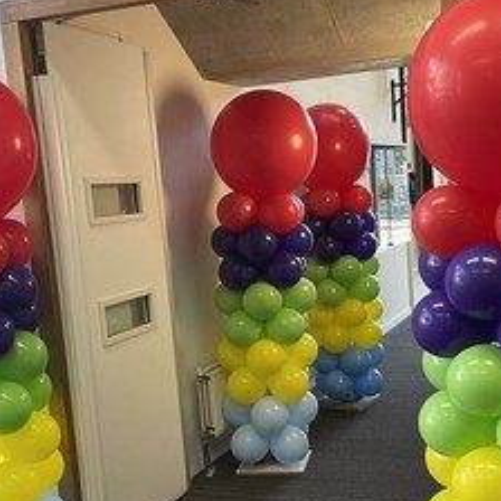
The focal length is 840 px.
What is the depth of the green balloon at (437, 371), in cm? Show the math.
Edges: (435, 355), (436, 389)
Actual span ≈ 9.5 cm
Apparent span = √((436 - 435)² + (389 - 355)²) = 34 px
Depth = focal length × actual span / apparent span = 840 × 9.5 / 34 = 234.7 cm
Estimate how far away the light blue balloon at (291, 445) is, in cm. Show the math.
Edges: (275, 461), (305, 431)
Actual span ≈ 22.1 cm
Apparent span = √((305 - 275)² + (461 - 431)²) = 42 px
Depth = focal length × actual span / apparent span = 840 × 22.1 / 42 = 442.0 cm
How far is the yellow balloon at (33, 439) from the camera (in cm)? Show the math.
Edges: (3, 455), (55, 419)
Actual span ≈ 22.1 cm
Apparent span = √((55 - 3)² + (455 - 419)²) = 63 px
Depth = focal length × actual span / apparent span = 840 × 22.1 / 63 = 294.7 cm
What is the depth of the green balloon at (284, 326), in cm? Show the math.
Edges: (265, 326), (308, 326)
Actual span ≈ 22.6 cm
Apparent span = 308 - 265 = 43 px
Depth = focal length × actual span / apparent span = 840 × 22.6 / 43 = 441.5 cm
